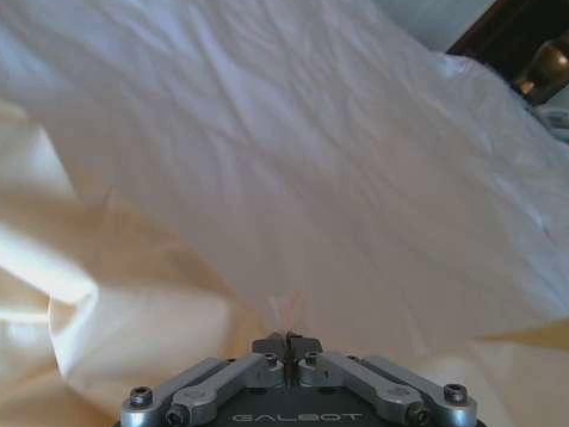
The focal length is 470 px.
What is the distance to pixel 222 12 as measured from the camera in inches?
24.86

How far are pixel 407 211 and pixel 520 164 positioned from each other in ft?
2.224

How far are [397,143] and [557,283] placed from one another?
0.351 meters

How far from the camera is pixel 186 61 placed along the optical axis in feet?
1.631

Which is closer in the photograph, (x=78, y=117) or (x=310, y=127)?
(x=78, y=117)

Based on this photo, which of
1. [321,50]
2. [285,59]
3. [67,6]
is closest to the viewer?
[67,6]

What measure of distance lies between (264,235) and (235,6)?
43.0 centimetres

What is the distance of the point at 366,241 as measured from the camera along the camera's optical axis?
504mm

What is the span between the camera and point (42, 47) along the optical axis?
1.197ft

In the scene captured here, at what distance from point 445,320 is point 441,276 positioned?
7.6 cm

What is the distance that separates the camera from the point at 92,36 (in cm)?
42.1

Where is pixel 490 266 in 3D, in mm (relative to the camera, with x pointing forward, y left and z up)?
(669, -288, -75)

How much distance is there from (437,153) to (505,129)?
54.8 centimetres

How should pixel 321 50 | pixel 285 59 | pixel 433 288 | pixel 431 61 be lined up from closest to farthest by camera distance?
1. pixel 433 288
2. pixel 285 59
3. pixel 321 50
4. pixel 431 61

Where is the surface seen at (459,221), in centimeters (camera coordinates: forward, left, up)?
(70.4, -25.6, -1.2)

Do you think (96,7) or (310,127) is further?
(310,127)

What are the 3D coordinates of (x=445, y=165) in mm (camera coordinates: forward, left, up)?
(837, -278, 83)

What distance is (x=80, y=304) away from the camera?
208 millimetres

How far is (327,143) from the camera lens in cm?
59.2

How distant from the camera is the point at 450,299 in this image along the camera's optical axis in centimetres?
53.5

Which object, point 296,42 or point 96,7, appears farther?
point 296,42

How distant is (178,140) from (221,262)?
0.409 feet

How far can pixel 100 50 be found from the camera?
1.363 ft
